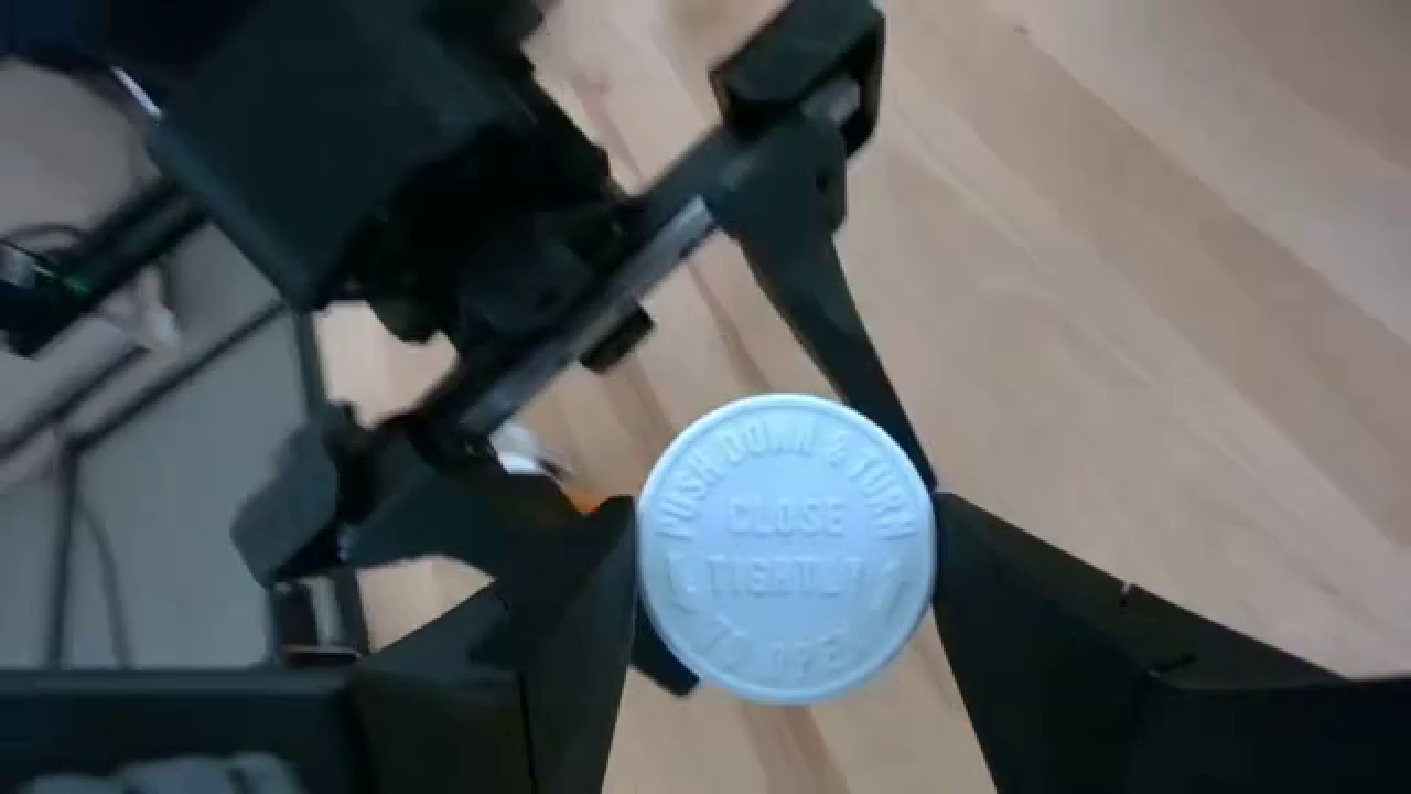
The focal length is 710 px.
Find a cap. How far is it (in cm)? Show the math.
Pixel: (785, 519)
Edge pixels: (787, 395), (787, 702)
Size in the image = 702 - 395 = 307 px
Actual size ~ 4.3 cm
Distance from the camera = focal length * actual size / size in the image = 710 * 4.3 / 307 = 9.9 cm
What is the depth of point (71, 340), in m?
1.905
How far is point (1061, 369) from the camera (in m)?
0.269
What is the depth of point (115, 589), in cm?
173.1
